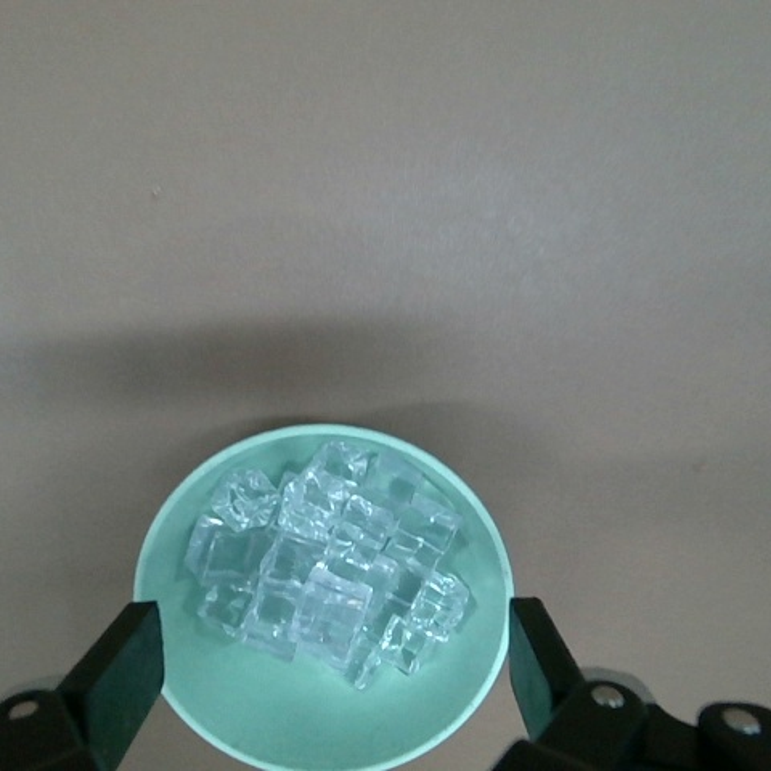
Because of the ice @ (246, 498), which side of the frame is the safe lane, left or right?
right
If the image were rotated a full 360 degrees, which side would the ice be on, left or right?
left
